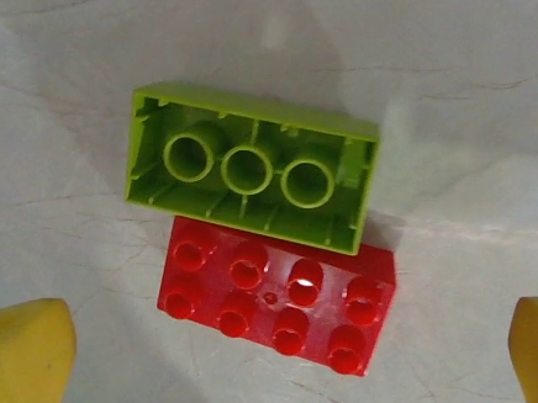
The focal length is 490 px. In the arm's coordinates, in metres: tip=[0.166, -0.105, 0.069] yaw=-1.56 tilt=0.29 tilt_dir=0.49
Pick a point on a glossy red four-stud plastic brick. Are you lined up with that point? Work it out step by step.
Glossy red four-stud plastic brick: pixel (311, 303)
Where the gripper would land: (307, 253)
Offset right in the image: about 0.001 m
Offset up in the image: about -0.016 m
Image right, in the arm's axes = (cos(yaw), sin(yaw)) = (cos(-1.56), sin(-1.56)) = (0.011, -1.000)
Image up, in the arm's axes = (-sin(yaw), cos(yaw)) = (1.000, 0.011)
Move = offset right * image right + offset up * image up = 0.001 * (0.011, -1.000) + (-0.016) * (1.000, 0.011) = (-0.016, -0.001) m
New position = tip + move = (0.166, -0.105) + (-0.016, -0.001) = (0.150, -0.106) m
Distance to move = sqrt((-0.016)^2 + (-0.001)^2) = 0.016 m
Lined up (within 0.02 m)? 0.016 < 0.02, so yes
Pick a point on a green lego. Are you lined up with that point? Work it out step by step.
Green lego: pixel (240, 162)
Where the gripper would land: (307, 253)
Offset right in the image: about -0.019 m
Offset up in the image: about 0.021 m
Image right, in the arm's axes = (cos(yaw), sin(yaw)) = (cos(-1.56), sin(-1.56)) = (0.011, -1.000)
Image up, in the arm's axes = (-sin(yaw), cos(yaw)) = (1.000, 0.011)
Move = offset right * image right + offset up * image up = -0.019 * (0.011, -1.000) + 0.021 * (1.000, 0.011) = (0.021, 0.019) m
New position = tip + move = (0.166, -0.105) + (0.021, 0.019) = (0.187, -0.086) m
Distance to move = sqrt(0.021^2 + 0.019^2) = 0.028 m
Lined up (within 0.02 m)? 0.028 >= 0.02, so no
